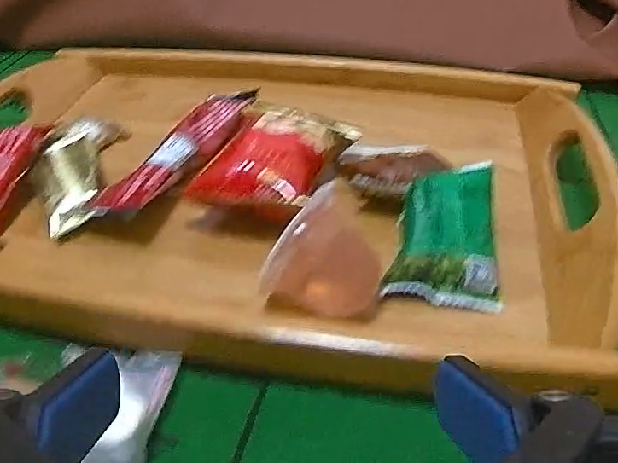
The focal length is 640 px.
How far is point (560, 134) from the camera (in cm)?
33.2
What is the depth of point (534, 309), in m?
0.250
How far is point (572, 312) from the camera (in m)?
0.234
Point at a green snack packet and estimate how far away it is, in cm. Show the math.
Location: (447, 257)
Edge pixels: (432, 174), (440, 305)
Span in pixels = √((440 − 432)² + (305 − 174)²) = 131 px
Real span ≈ 5.7 cm
Depth = focal length × real span ÷ span in pixels = 640 × 5.7 ÷ 131 = 27.8 cm
